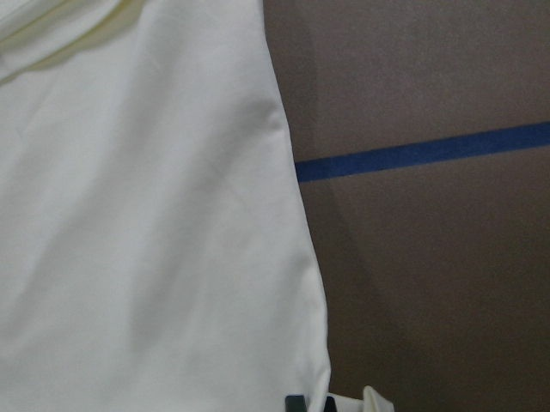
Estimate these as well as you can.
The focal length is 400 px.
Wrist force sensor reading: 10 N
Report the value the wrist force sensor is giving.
The wrist force sensor reads 10 N.
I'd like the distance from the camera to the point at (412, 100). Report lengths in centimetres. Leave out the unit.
18
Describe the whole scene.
A large piece of white fabric with soft folds covers the left side of the view. To its right is a plain brownish surface crossed by a blue stripe, and a small dark shape shows at the bottom edge.
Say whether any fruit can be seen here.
No, there is no fruit in view.
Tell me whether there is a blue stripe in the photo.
Yes, a blue stripe runs across the brownish surface on the right.
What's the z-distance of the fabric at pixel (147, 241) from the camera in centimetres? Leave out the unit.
19
